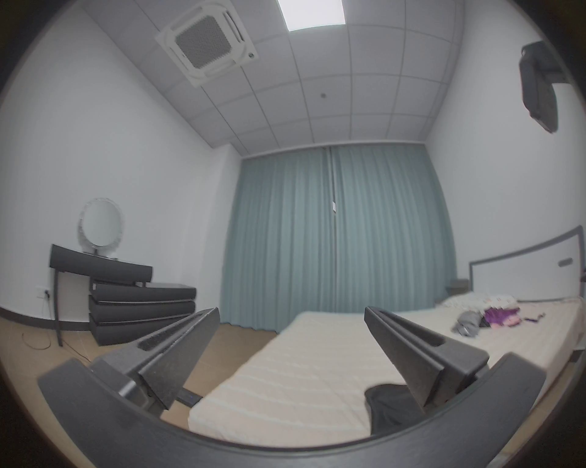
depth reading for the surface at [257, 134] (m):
2.26
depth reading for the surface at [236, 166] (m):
2.64
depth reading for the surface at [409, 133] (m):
1.89
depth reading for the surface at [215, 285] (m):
2.11
